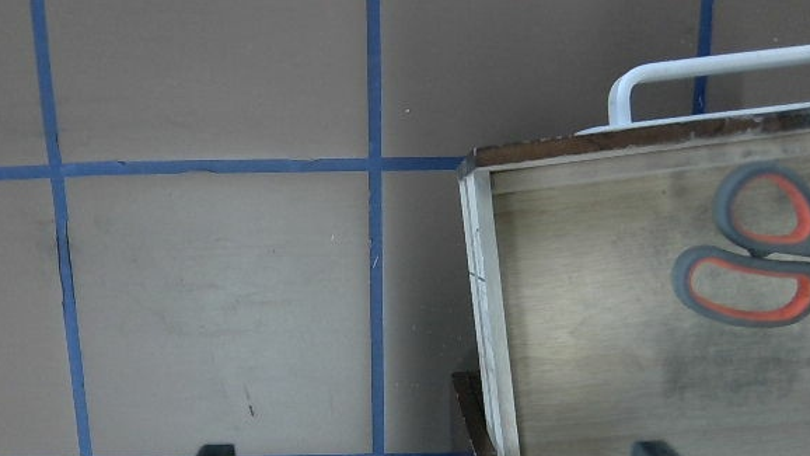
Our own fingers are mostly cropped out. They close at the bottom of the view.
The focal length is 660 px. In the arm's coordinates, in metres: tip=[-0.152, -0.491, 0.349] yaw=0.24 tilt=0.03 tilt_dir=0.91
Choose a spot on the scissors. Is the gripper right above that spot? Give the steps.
Scissors: pixel (803, 242)
Where the gripper would land: (402, 253)
Gap right in the picture ≈ 0.235 m
Gap up in the picture ≈ 0.019 m
Picture right, in the arm's axes = (cos(yaw), sin(yaw)) = (cos(0.24), sin(0.24)) = (0.971, 0.238)
Picture up, in the arm's axes = (-sin(yaw), cos(yaw)) = (-0.238, 0.971)
Move = gap right × picture right + gap up × picture up = 0.235 × (0.971, 0.238) + 0.019 × (-0.238, 0.971) = (0.224, 0.074) m
New position = tip + move = (-0.152, -0.491) + (0.224, 0.074) = (0.072, -0.417) m
Distance to move = √(0.224² + 0.074²) = 0.236 m
Lined up (within 0.02 m)? 0.236 ≥ 0.02, so no
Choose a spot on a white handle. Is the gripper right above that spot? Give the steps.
White handle: pixel (737, 62)
Where the gripper would land: (402, 253)
Gap right in the picture ≈ 0.173 m
Gap up in the picture ≈ 0.117 m
Picture right, in the arm's axes = (cos(yaw), sin(yaw)) = (cos(0.24), sin(0.24)) = (0.971, 0.238)
Picture up, in the arm's axes = (-sin(yaw), cos(yaw)) = (-0.238, 0.971)
Move = gap right × picture right + gap up × picture up = 0.173 × (0.971, 0.238) + 0.117 × (-0.238, 0.971) = (0.140, 0.155) m
New position = tip + move = (-0.152, -0.491) + (0.140, 0.155) = (-0.012, -0.336) m
Distance to move = √(0.140² + 0.155²) = 0.209 m
Lined up (within 0.02 m)? 0.209 ≥ 0.02, so no
